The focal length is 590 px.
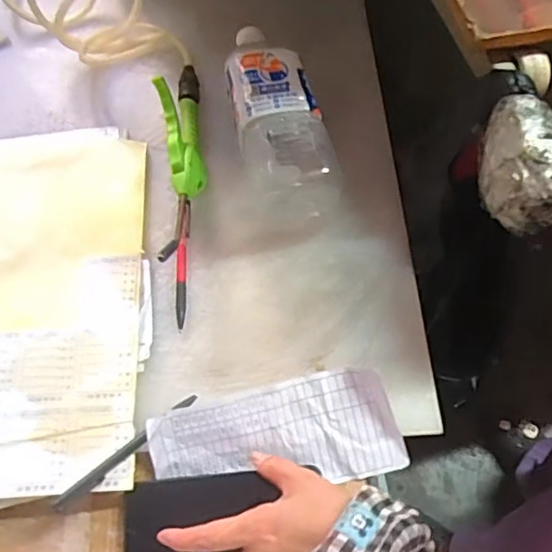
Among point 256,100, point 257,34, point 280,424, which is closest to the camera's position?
point 280,424

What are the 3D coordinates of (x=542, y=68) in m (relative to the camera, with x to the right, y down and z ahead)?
(0.206, -0.160, 0.455)

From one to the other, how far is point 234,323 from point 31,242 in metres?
0.21

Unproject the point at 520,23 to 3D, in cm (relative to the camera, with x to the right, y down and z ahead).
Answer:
(18.2, -18.8, 43.7)

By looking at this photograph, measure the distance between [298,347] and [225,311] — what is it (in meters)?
0.07

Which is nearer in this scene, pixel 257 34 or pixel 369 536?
pixel 369 536

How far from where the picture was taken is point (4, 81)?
26.09 inches

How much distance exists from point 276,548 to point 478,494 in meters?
0.87

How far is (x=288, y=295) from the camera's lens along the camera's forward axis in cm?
55.1

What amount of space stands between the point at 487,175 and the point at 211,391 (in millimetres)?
283

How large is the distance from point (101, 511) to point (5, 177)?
13.28 inches

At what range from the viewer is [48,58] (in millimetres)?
668

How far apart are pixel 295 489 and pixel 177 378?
14.7cm

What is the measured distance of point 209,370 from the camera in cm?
51.5

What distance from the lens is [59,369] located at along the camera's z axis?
19.72 inches

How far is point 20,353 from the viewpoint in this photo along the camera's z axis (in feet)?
1.66

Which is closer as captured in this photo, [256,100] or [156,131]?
[256,100]

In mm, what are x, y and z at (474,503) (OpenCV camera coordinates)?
(386, 443, 1146)

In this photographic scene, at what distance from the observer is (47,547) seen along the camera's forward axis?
1.529 feet

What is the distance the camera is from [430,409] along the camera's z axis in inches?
19.97

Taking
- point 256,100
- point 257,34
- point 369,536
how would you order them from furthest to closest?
point 257,34 > point 256,100 > point 369,536

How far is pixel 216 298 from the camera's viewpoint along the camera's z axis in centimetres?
54.5

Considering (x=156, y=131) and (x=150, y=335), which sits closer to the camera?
(x=150, y=335)
